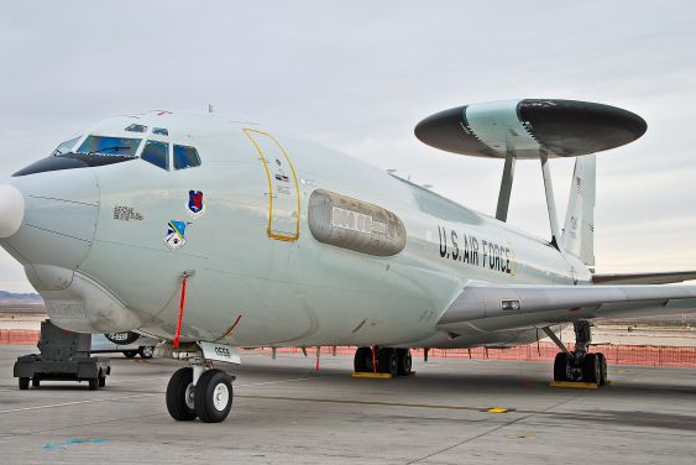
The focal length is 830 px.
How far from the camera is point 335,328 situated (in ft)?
47.2

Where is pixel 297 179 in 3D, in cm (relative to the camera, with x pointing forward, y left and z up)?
(1307, 80, 83)

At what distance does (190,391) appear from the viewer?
1241cm

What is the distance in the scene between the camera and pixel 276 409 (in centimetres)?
1467

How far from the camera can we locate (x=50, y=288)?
10.3 m

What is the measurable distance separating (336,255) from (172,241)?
3.52 m

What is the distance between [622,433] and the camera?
12090 millimetres

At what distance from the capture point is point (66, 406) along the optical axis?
1497 centimetres

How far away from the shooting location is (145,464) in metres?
8.60

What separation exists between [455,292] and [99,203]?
1007cm

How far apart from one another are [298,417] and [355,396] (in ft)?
14.6

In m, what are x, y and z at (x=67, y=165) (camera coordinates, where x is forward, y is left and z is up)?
(10.32, 3.50, 0.84)

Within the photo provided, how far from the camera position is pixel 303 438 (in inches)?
429

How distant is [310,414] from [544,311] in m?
7.66

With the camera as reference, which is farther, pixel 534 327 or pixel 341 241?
pixel 534 327

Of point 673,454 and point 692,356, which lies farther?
point 692,356

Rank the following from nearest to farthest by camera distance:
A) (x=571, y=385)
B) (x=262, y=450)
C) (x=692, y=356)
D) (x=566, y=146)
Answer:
(x=262, y=450) < (x=571, y=385) < (x=566, y=146) < (x=692, y=356)

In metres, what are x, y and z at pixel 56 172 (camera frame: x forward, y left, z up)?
(10.08, 3.56, 0.73)

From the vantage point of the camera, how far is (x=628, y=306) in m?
20.6

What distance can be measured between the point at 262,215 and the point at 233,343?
2081 millimetres

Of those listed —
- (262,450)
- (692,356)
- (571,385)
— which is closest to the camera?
(262,450)

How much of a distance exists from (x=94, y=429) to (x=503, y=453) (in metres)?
5.68

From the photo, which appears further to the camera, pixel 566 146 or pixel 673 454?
pixel 566 146
